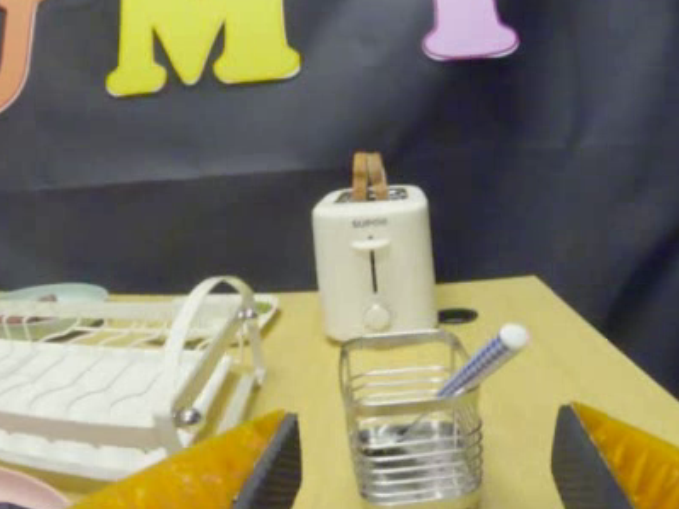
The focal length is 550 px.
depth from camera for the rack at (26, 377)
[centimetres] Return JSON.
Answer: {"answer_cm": 47.0}
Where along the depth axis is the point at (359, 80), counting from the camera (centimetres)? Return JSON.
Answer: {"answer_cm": 83.1}
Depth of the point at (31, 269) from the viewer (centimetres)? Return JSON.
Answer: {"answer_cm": 91.6}
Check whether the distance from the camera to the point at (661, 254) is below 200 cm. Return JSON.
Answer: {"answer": true}
